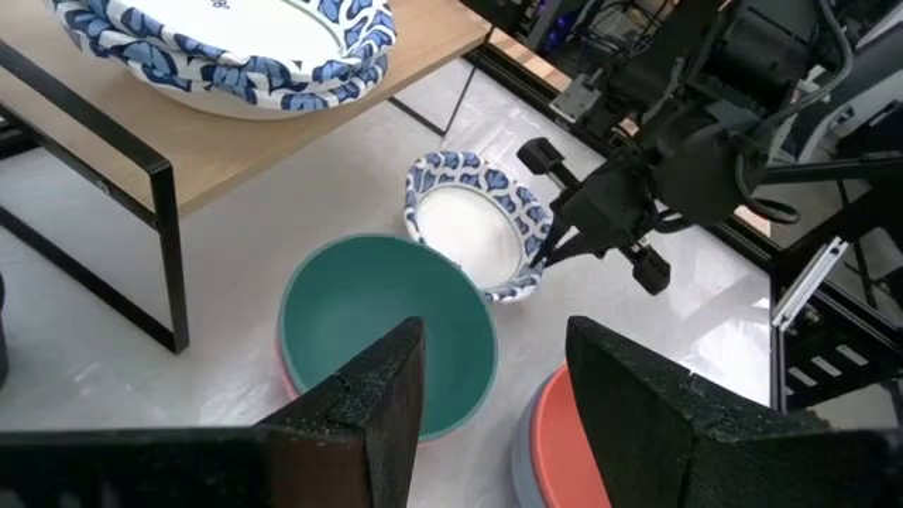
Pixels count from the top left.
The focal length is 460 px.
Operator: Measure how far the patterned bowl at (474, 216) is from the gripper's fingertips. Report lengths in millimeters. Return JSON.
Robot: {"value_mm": 410}
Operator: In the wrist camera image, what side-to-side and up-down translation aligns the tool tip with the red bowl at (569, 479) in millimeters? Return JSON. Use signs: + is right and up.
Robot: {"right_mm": 75, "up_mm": -218}
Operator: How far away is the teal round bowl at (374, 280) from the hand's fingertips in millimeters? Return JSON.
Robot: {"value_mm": 245}
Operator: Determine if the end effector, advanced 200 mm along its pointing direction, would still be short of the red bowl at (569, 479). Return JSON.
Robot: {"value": false}
